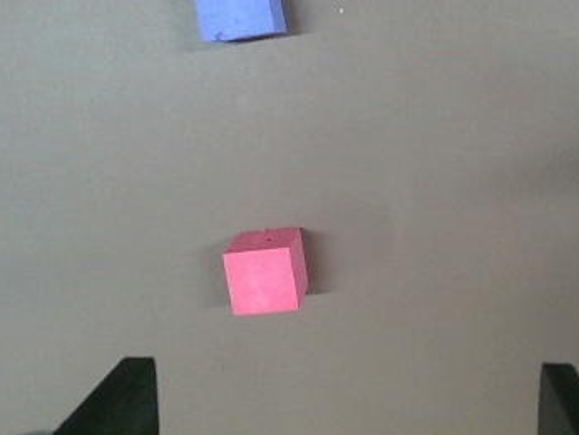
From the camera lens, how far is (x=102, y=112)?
0.636 metres

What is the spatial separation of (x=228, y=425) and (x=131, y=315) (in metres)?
0.152

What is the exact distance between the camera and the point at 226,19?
0.533 meters

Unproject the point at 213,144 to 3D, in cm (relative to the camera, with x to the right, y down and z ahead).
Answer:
(-7.0, -7.0, 62.6)

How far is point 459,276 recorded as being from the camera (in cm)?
62.1

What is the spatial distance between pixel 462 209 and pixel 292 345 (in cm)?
21.9

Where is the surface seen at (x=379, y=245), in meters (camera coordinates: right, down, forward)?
(0.087, 0.026, 0.626)

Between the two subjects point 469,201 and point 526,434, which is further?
point 526,434

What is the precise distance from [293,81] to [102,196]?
0.218m

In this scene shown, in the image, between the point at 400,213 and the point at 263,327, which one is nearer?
the point at 400,213

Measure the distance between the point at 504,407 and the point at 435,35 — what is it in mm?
378

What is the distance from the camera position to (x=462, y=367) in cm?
64.7

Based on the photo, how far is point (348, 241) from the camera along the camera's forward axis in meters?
0.630

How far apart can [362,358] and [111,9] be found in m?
0.411

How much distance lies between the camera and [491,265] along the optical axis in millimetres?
613

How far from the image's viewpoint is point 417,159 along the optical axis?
597 mm

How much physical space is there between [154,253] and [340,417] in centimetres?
25.0

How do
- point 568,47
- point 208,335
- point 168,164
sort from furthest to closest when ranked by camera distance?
point 208,335 → point 168,164 → point 568,47

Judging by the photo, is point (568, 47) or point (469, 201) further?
point (469, 201)

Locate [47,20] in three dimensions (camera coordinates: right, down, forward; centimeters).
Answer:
(-22.0, -18.2, 61.9)

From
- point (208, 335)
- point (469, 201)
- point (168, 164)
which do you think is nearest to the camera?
point (469, 201)

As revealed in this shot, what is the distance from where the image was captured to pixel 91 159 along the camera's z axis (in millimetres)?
650

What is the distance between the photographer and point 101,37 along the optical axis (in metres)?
0.616
